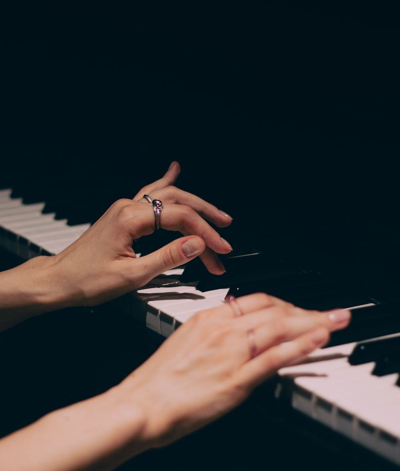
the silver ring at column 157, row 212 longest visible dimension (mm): 22
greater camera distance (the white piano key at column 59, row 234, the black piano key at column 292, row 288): white piano key
